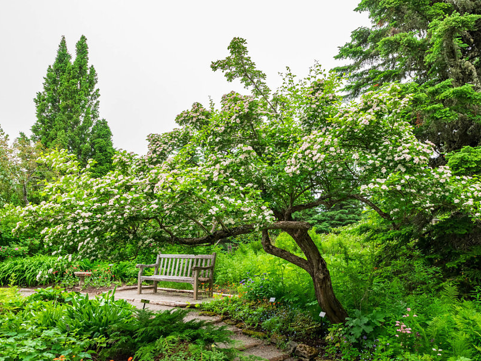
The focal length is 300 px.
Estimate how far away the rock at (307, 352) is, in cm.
470.3
